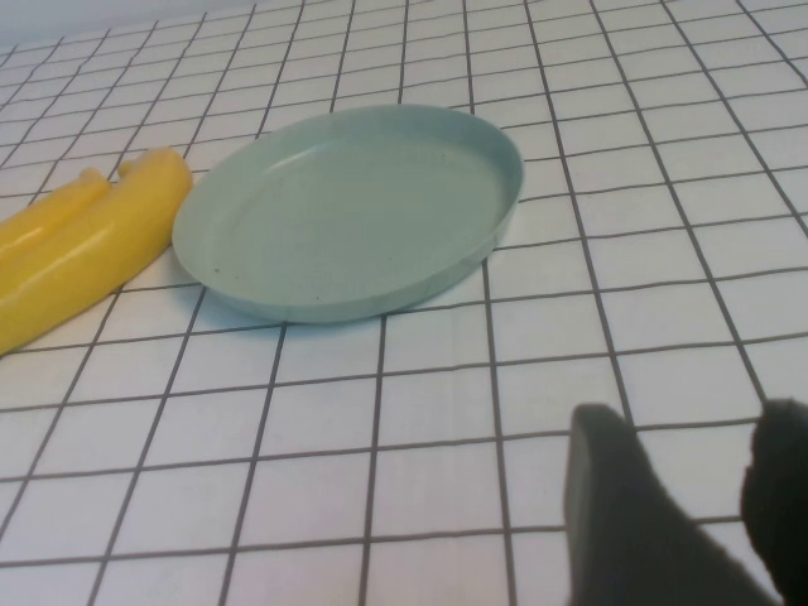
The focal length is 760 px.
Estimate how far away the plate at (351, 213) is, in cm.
40.7
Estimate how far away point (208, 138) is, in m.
0.553
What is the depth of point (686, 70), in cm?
50.5
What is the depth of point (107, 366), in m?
0.376
